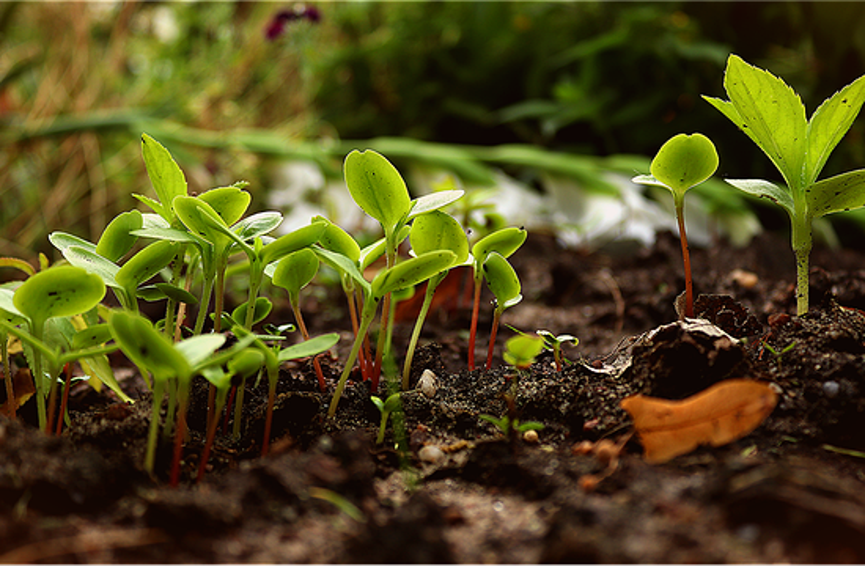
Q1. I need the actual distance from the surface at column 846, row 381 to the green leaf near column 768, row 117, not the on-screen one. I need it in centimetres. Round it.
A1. roughly 7 cm

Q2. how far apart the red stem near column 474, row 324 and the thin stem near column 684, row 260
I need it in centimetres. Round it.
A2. roughly 7 cm

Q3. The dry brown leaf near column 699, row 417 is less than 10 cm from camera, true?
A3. no

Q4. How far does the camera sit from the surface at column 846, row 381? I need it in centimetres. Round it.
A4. roughly 21 cm

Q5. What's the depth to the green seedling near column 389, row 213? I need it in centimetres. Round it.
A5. roughly 23 cm

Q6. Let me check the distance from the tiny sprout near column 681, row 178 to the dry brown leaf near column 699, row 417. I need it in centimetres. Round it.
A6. roughly 7 cm

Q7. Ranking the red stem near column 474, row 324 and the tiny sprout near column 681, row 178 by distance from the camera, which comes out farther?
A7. the red stem

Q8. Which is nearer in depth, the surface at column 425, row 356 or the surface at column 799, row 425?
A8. the surface at column 799, row 425

